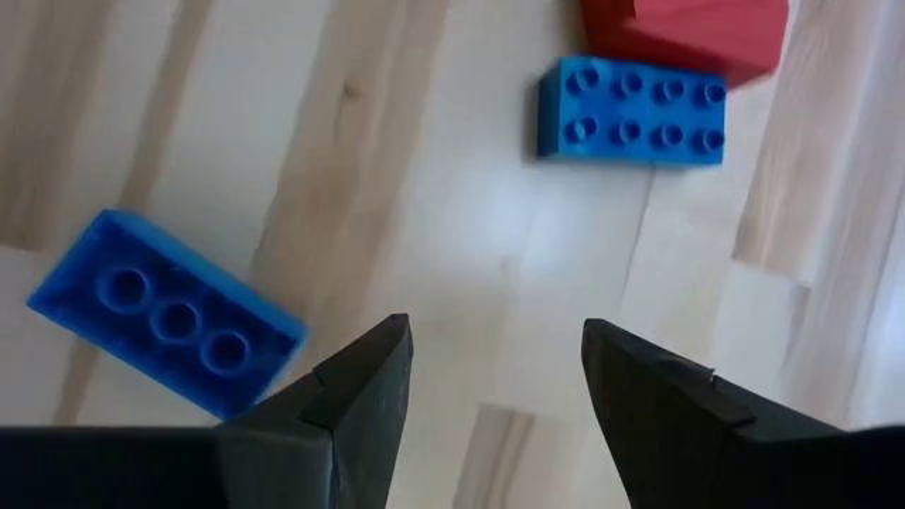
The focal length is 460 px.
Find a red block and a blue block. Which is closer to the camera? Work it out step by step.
Red block: pixel (714, 36), depth ≈ 15.4 cm
Blue block: pixel (133, 290), depth ≈ 12.9 cm
Compare the depths: 12.9 < 15.4
Answer: blue block
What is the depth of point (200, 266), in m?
0.13
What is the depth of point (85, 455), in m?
0.04
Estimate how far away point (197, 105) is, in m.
0.15
